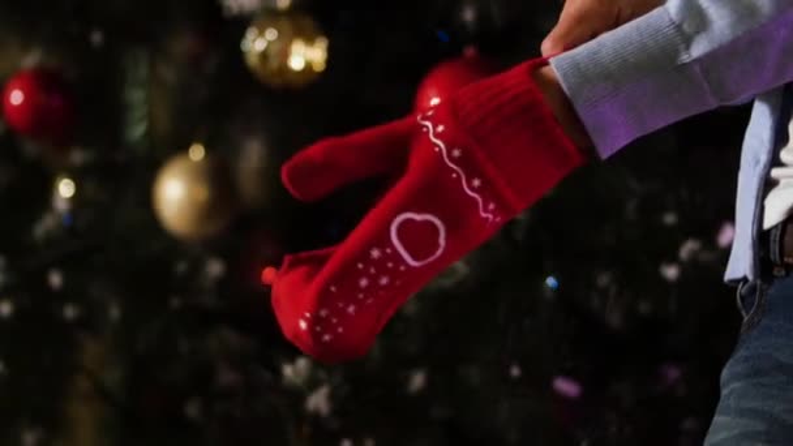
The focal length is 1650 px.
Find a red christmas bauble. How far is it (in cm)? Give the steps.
Location: (451, 78)
Edges: (415, 101), (485, 59)
Size in the image = sqrt((485 - 415)**2 + (101 - 59)**2) = 82 px
Real size ~ 7.5 cm
Depth = focal length * real size / size in the image = 1650 * 7.5 / 82 = 150.9 cm
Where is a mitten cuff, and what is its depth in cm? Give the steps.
Location: (517, 133)
Edges: (485, 80), (548, 188)
Size in the image = sqrt((548 - 485)**2 + (188 - 80)**2) = 125 px
Real size ~ 7.8 cm
Depth = focal length * real size / size in the image = 1650 * 7.8 / 125 = 103.0 cm
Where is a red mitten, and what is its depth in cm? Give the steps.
Location: (419, 208)
Edges: (281, 325), (544, 61)
Size in the image = sqrt((544 - 281)**2 + (325 - 61)**2) = 373 px
Real size ~ 23.4 cm
Depth = focal length * real size / size in the image = 1650 * 23.4 / 373 = 103.5 cm
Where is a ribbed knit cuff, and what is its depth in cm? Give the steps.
Location: (633, 81)
Edges: (570, 101), (694, 61)
Size in the image = sqrt((694 - 570)**2 + (101 - 61)**2) = 130 px
Real size ~ 8.0 cm
Depth = focal length * real size / size in the image = 1650 * 8.0 / 130 = 101.5 cm
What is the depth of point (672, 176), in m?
1.503
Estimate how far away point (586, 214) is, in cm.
155.2
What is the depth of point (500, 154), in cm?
102.7
